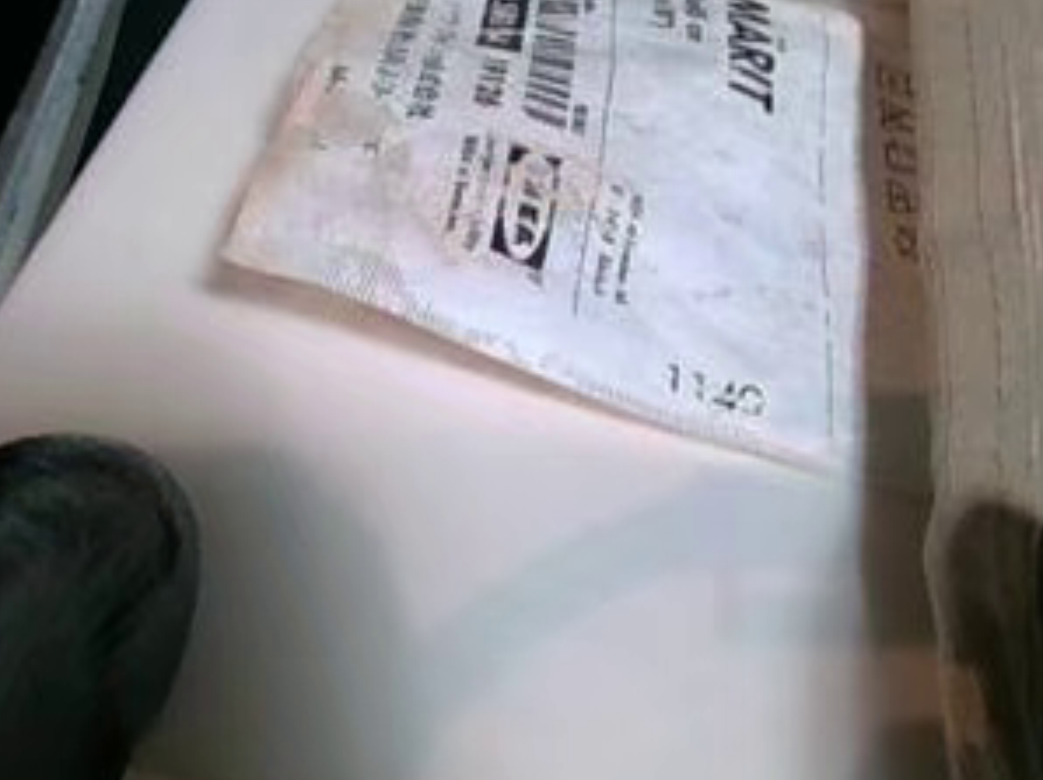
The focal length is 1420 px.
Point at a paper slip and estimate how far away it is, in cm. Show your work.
Location: (579, 169)
Opposite edges: (301, 67), (859, 253)
Span in the image = √((859 − 301)² + (253 − 67)²) = 588 px
Real span ≈ 5.7 cm
Distance from the camera = focal length × real span / span in the image = 1420 × 5.7 / 588 = 13.8 cm
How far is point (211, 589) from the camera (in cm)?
10.3
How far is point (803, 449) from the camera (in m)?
0.12
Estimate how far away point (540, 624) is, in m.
0.11
